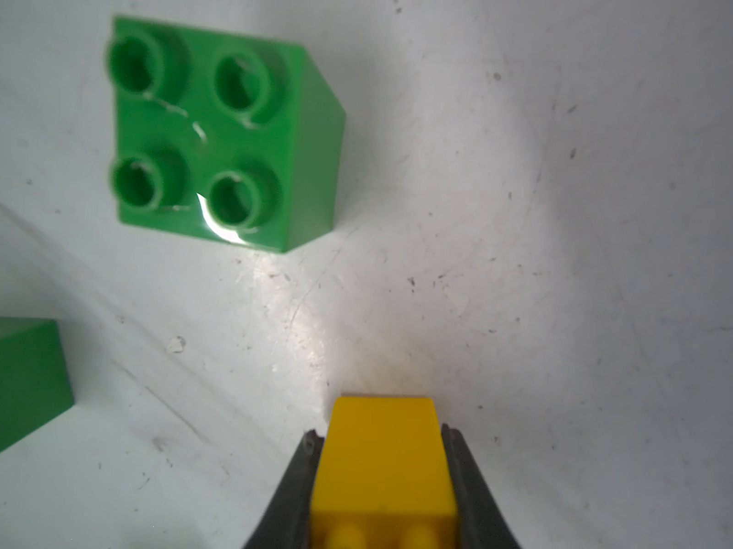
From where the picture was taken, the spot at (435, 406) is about 9.9 cm away.
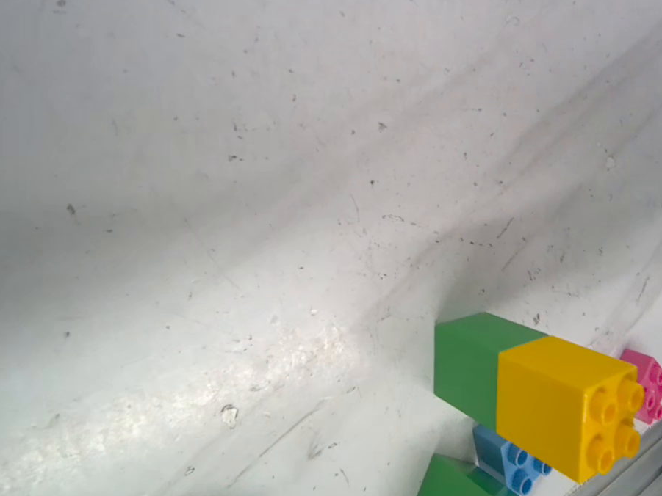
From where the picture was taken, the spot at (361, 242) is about 19.2 cm away.
